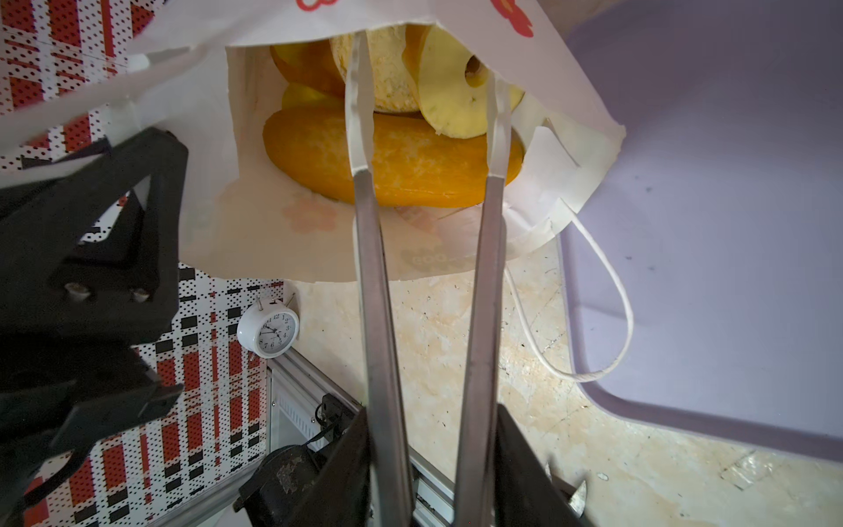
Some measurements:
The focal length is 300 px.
Check whether the long orange loaf at column 410, row 160 sits less than 300 millimetres away from the jaw tips. Yes or no? Answer: Yes.
Does reaching the round bun at column 392, row 78 mean moving the hand left or right? Answer: Left.
Along the approach direction, how far is the round bun at column 392, row 78 past the fingertips? Answer: 162 millimetres.
In gripper-forward terms, how far away is the lilac tray at column 729, row 228 from the tips? Answer: 104 millimetres.
Sideways adjustment for the lilac tray at column 729, row 228? Answer: 186 millimetres right.
